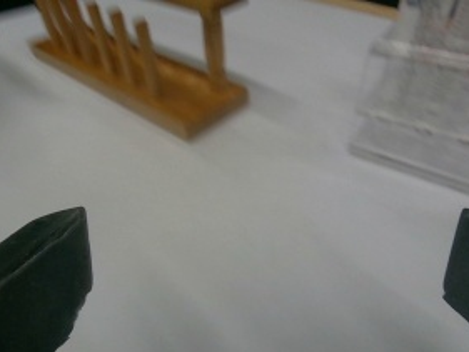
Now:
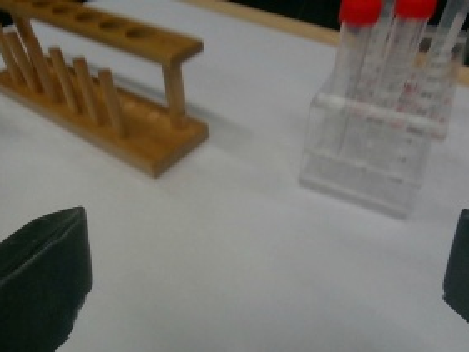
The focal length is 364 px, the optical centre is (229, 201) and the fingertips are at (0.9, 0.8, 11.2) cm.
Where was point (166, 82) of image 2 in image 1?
[204, 35]
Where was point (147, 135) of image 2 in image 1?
[183, 97]
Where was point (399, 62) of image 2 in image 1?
out of view
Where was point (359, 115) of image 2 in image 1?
[429, 62]
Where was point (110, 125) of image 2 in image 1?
[145, 85]
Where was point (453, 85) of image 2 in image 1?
out of view
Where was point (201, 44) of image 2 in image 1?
out of view
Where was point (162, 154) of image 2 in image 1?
[198, 115]
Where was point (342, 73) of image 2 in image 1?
[406, 22]
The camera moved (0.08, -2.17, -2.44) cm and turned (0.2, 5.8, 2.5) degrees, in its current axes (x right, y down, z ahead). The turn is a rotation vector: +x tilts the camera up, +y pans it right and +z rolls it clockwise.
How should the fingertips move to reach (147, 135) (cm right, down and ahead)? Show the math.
In image 1: (183, 97)
Lens distortion: small
With the camera's turn undone = (183, 97) rotated by (-0.2, -5.8, -2.5) degrees = (140, 99)
Parallax in y = 99 - 135 = -36 px
Pixels from centre = 99 - 201 = -102 px
Depth = (focal length * move down - pixels from centre * move ahead) / parallax = (364 * (-2.17) - (-102) * (-2.44)) / (-36) = (-789.88 - 248.88) / (-36) = -1038.76 / (-36) = 28.9 cm
Right of the camera = (x - centre x) * depth / focal length = (147 - 229) * 28.9 / 364 = -6.5 cm
Down from the camera = (y - centre y) * depth / focal length = (135 - 201) * 28.9 / 364 = -5.2 cm
Offset = (right, down, depth) - fingertips = (-6.5, -5.2, 28.9) - (0.9, 0.8, 11.2) = (-7.4, -6.0, 17.7) cm
Between the fingers? no
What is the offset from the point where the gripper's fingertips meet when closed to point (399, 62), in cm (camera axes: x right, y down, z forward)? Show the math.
In image 1: out of view, so can't triangulate
Estimated depth ≈ 22.2 cm
Right of the camera = (x - centre x) * depth / focal length = (399 - 229) * 22.2 / 364 = 10.4 cm
Down from the camera = (y - centre y) * depth / focal length = (62 - 201) * 22.2 / 364 = -8.5 cm
Offset = (right, down, depth) - fingertips = (10.4, -8.5, 22.2) - (0.9, 0.8, 11.2) = (9.5, -9.3, 11.0) cm
Between the fingers? no
